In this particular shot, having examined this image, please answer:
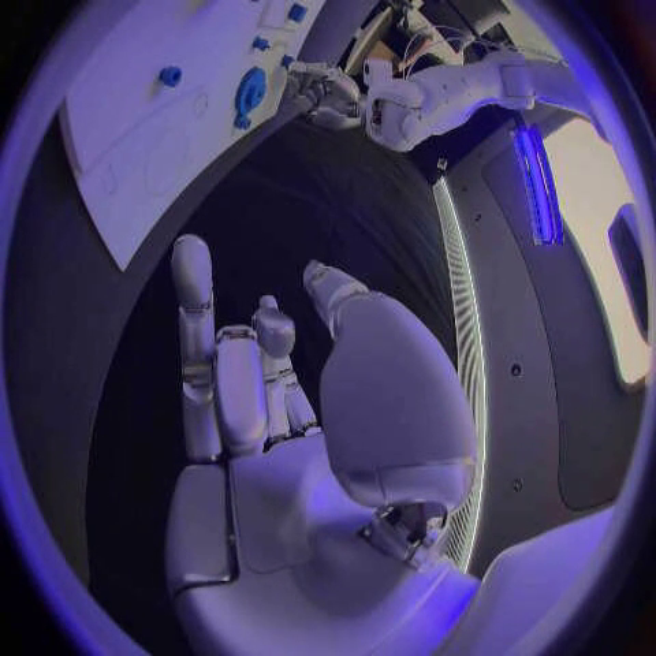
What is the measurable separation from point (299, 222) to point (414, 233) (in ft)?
3.887

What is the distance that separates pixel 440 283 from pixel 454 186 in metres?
1.900

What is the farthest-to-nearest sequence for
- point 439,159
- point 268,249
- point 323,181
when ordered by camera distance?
point 439,159 → point 323,181 → point 268,249

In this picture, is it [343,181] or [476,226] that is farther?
[476,226]

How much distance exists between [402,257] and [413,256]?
0.186 meters

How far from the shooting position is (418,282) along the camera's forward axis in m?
1.241

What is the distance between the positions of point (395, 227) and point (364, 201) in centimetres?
31.5

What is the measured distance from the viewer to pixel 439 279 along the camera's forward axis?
149.6 cm

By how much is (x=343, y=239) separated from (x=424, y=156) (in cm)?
298.3

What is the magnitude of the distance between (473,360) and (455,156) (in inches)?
114.70

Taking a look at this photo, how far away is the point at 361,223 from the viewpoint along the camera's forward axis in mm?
1048

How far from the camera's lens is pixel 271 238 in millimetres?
697

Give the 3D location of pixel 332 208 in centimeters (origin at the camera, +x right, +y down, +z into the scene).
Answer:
(5.4, -53.8, 94.8)

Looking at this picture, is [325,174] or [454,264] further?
[454,264]

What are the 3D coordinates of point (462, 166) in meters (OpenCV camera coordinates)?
(2.259, -2.107, 2.022)

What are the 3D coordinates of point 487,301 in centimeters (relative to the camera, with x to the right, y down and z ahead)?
(154.2, -20.3, 131.7)

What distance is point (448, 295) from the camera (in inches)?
60.49

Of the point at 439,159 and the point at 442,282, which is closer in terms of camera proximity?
the point at 442,282

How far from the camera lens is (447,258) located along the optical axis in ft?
5.976

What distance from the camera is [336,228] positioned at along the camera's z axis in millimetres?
915

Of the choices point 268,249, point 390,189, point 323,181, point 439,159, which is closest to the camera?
point 268,249

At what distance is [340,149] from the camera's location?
122.0 centimetres

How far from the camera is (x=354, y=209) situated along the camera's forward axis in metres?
1.052
